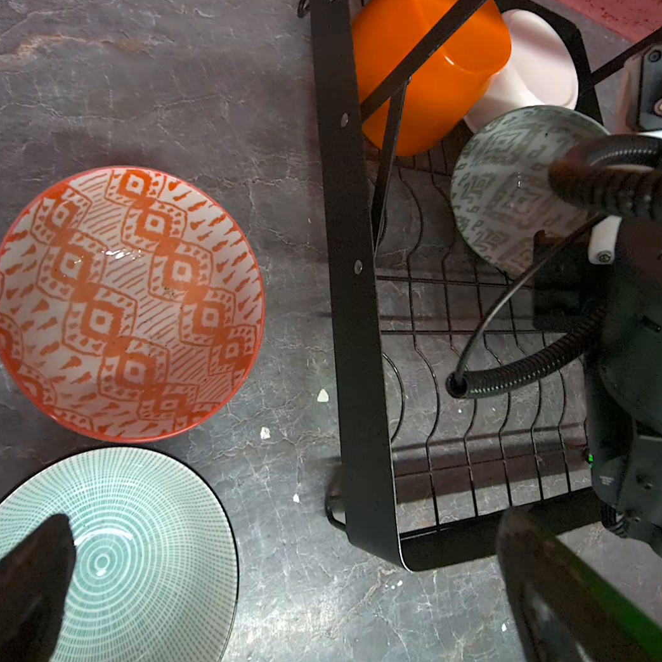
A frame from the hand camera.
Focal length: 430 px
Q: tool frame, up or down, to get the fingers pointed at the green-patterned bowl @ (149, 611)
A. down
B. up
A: A
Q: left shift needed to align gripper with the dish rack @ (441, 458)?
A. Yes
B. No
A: B
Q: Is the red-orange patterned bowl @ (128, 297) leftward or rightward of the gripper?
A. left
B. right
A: A
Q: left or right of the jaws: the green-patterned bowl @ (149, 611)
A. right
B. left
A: B
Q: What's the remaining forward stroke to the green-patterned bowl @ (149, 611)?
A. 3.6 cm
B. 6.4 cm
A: B
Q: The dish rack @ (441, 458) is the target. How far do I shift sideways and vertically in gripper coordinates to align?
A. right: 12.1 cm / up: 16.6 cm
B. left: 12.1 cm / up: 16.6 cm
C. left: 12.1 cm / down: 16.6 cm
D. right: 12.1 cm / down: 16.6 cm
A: D
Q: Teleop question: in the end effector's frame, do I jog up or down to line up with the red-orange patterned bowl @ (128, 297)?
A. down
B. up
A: A
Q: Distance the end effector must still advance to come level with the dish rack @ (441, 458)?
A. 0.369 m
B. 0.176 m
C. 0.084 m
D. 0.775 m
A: B
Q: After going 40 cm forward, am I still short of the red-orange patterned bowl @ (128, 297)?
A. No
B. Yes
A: A
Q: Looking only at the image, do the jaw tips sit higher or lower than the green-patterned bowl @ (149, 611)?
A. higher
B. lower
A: A
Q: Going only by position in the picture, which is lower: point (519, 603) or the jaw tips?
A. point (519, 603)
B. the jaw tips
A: A
